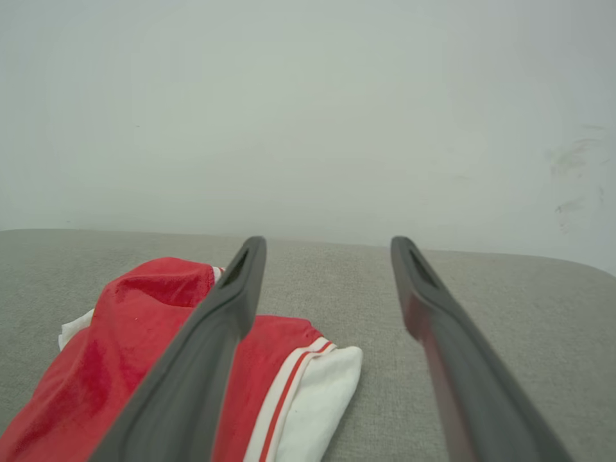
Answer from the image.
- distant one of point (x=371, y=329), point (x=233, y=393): point (x=371, y=329)
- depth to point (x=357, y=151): 23.5 in
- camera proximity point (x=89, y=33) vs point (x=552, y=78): point (x=552, y=78)
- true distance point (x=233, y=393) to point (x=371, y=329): 5.9 in
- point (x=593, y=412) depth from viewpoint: 8.6 in
